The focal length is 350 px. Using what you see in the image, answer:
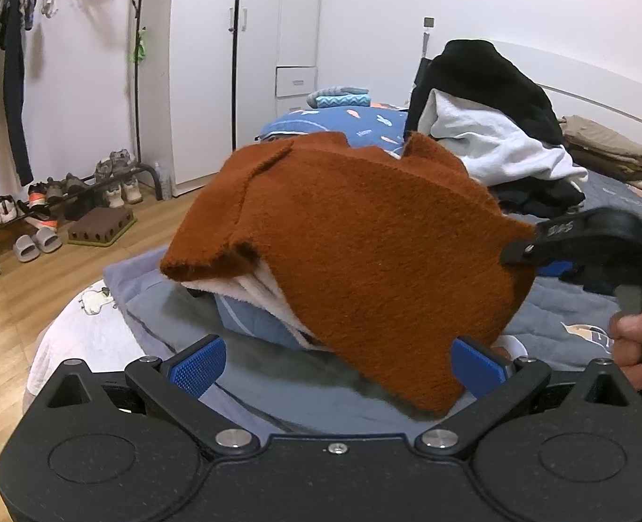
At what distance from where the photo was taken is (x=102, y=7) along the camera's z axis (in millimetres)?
1272

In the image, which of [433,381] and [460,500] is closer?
[460,500]

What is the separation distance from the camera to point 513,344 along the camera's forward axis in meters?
0.329

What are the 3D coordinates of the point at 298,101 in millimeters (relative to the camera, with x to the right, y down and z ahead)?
(-166, -1102, 2267)

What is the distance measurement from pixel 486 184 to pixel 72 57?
2044 mm

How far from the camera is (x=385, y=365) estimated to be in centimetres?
27.2

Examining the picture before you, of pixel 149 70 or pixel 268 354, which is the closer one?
pixel 268 354

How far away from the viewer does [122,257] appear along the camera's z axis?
1.337 m

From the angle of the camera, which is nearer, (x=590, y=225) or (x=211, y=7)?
(x=590, y=225)

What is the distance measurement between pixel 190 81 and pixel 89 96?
0.635 m

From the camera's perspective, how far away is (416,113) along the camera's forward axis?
2.654ft

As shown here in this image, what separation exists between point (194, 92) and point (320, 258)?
5.588ft

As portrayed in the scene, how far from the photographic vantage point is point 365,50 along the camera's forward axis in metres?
2.002

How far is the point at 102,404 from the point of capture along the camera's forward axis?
0.066m

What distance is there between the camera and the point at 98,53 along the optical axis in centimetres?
141.4

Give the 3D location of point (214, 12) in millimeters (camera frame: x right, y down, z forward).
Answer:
(-574, -1286, 1438)

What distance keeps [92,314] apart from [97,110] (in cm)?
180.5

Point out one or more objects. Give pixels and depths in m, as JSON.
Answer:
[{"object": "wardrobe", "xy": [253, 59], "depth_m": 1.785}, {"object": "fuzzy brown garment", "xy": [376, 261], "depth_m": 0.308}, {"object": "shoe rack", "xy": [95, 186], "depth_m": 1.541}]
